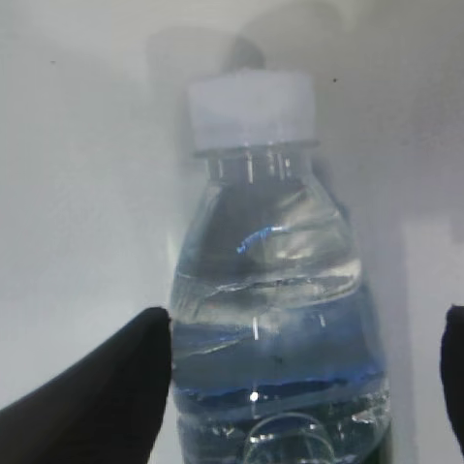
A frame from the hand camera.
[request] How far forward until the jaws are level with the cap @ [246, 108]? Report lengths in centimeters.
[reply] Close to 1.1 centimeters.
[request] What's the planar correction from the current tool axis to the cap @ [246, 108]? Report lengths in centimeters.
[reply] To center the cap @ [246, 108] on the tool axis, the gripper moves 1.4 centimeters to the left and 5.7 centimeters up.
